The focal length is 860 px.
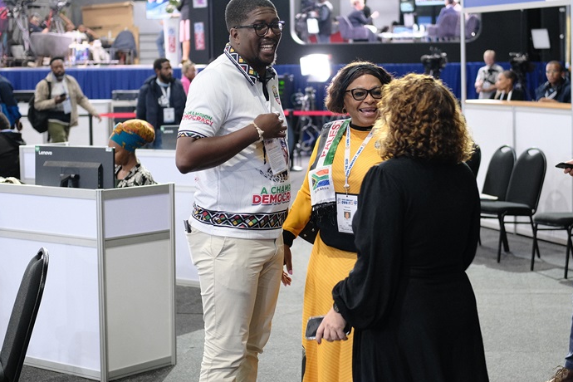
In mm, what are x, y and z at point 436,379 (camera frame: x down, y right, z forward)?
(439, 348, 1991)

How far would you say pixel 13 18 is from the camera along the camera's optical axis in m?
17.4

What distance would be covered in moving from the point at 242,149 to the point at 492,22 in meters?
12.0

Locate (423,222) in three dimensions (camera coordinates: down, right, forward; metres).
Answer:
(0.07, 0.32, 1.97)

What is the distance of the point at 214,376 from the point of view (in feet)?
8.81

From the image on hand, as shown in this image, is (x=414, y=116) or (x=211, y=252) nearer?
(x=414, y=116)

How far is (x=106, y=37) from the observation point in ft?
73.7

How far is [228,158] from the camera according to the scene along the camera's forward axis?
255 centimetres

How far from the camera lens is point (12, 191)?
420 centimetres

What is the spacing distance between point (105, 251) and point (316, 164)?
5.36 feet

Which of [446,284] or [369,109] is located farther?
[369,109]

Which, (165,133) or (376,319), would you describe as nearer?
(376,319)

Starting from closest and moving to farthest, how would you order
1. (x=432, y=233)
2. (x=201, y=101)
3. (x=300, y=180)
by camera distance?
1. (x=432, y=233)
2. (x=201, y=101)
3. (x=300, y=180)

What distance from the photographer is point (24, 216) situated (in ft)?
13.7

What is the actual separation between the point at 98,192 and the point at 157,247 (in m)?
0.44

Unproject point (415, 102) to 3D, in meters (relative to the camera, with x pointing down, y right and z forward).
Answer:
(-0.21, 0.30, 2.00)

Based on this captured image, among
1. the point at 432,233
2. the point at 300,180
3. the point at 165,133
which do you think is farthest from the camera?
the point at 300,180

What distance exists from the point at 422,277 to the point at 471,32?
13188 mm

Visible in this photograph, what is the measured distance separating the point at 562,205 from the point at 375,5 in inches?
671

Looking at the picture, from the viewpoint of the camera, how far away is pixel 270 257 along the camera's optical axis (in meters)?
2.71

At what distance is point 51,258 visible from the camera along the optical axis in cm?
410

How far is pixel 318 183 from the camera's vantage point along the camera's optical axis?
2633 millimetres

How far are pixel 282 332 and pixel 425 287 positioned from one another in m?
2.89
